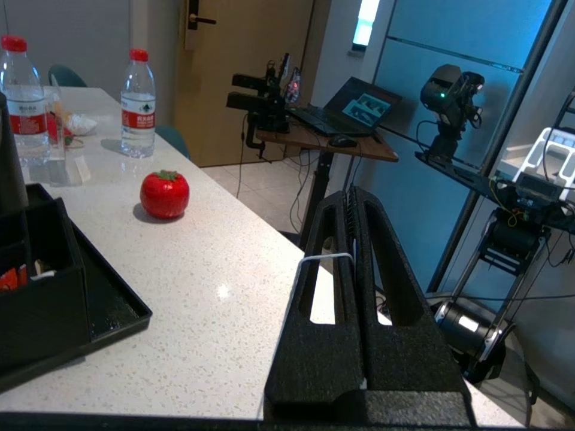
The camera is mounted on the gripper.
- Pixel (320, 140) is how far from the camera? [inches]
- 53.0 inches
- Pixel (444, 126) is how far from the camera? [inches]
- 48.0 inches
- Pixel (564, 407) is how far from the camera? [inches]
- 50.0 inches
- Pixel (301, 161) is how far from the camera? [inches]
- 129.5 inches
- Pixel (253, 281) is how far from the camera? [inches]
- 21.4 inches
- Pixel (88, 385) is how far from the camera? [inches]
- 14.7 inches
